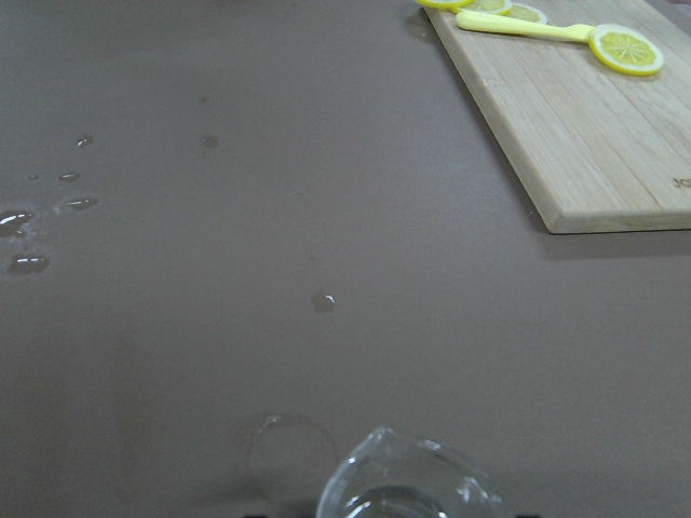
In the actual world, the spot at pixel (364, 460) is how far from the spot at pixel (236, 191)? 171 millimetres
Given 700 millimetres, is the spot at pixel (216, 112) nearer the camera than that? yes
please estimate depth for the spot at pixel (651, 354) 240 millimetres
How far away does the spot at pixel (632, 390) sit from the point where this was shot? 226 millimetres
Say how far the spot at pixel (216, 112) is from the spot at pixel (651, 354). 300 millimetres
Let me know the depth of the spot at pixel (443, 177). 320 millimetres
